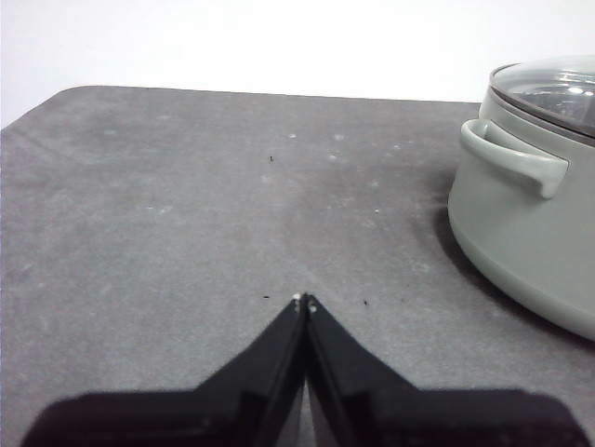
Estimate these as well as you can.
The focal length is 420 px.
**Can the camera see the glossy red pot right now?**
No

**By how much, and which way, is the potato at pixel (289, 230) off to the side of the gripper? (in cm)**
No potato visible

**Please find the distance between the pot and the gripper's fingertips. (in cm)**
20.5 cm

